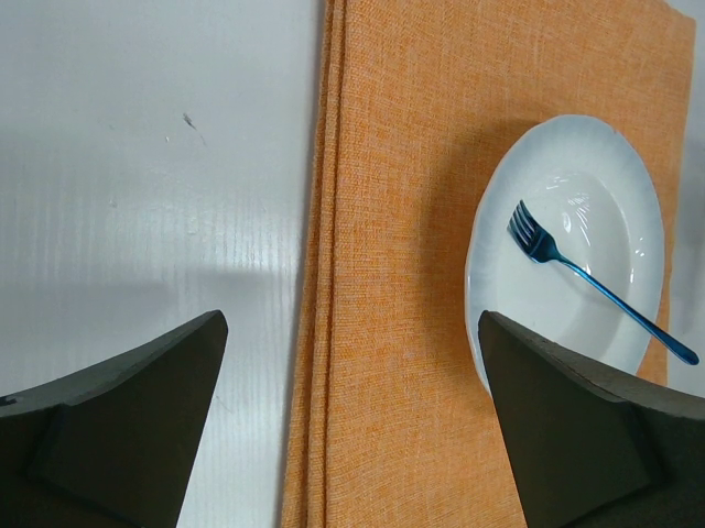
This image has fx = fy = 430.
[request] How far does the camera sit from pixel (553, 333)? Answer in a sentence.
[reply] From the viewpoint of this photo, pixel (553, 333) is 31.8 cm away.
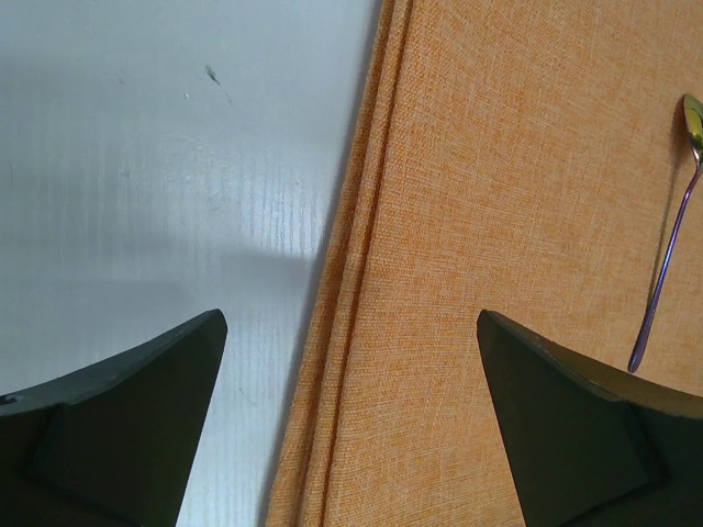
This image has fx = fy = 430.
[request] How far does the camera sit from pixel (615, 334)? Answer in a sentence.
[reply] From the viewpoint of this photo, pixel (615, 334) is 30.9 cm away.
